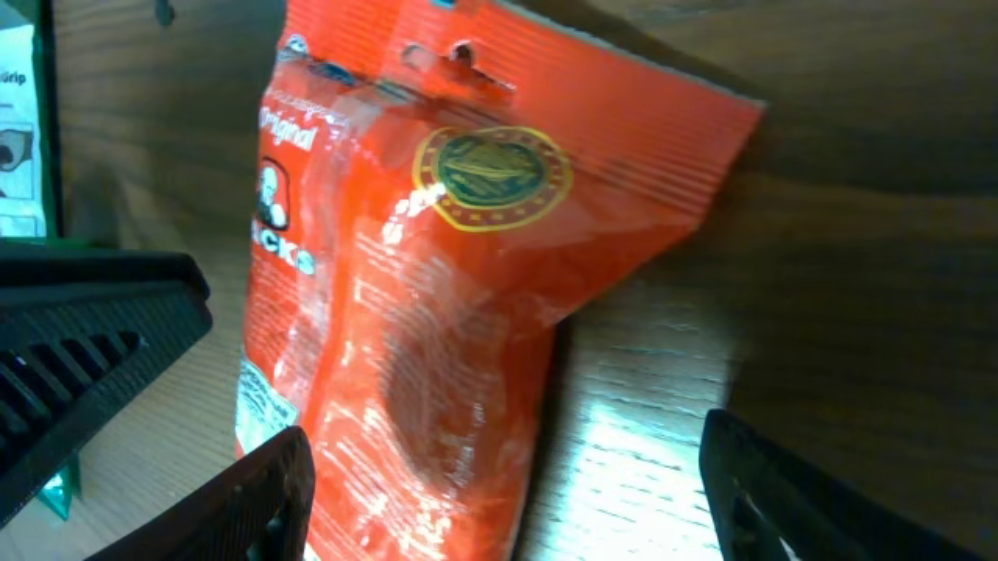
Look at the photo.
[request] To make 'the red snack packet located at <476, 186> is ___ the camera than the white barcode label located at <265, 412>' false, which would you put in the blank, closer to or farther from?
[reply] Farther from.
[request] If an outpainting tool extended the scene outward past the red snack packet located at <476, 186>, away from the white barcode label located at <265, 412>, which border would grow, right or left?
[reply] Right.
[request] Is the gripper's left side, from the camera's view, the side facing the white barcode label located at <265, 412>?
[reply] Yes.
